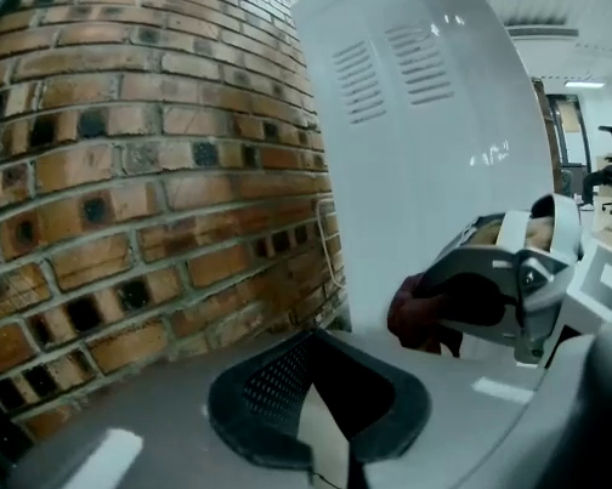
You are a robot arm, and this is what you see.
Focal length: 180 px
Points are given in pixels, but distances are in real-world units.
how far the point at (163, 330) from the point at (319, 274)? 37.4 cm
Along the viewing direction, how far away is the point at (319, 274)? 49.6 cm
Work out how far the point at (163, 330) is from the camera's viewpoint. 21.5 cm
